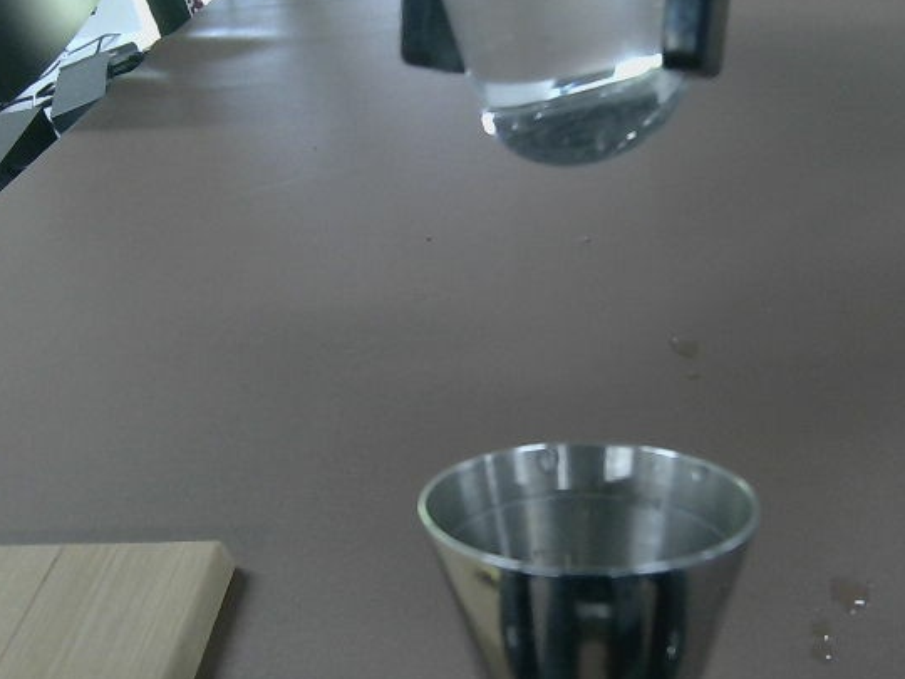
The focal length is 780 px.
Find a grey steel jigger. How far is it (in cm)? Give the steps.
Position in the image: (542, 584)
Edges: (453, 593), (728, 593)
Span in the image = 728 - 453 = 275 px
Actual span ~ 3.9 cm
Depth = focal length * actual span / span in the image = 780 * 3.9 / 275 = 11.1 cm
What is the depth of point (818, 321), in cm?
37.4
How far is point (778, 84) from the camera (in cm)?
57.6
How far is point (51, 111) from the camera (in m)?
0.846
